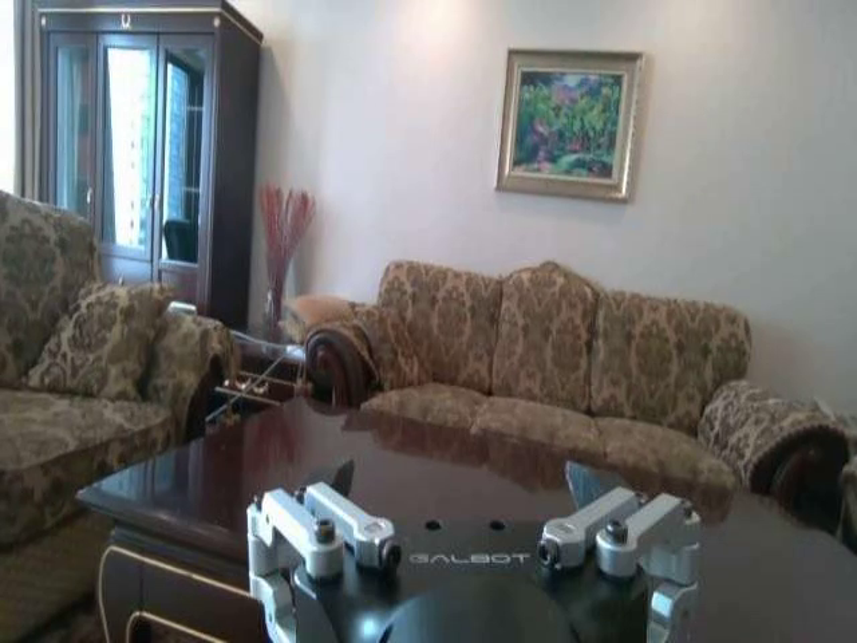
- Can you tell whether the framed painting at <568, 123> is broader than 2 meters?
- No
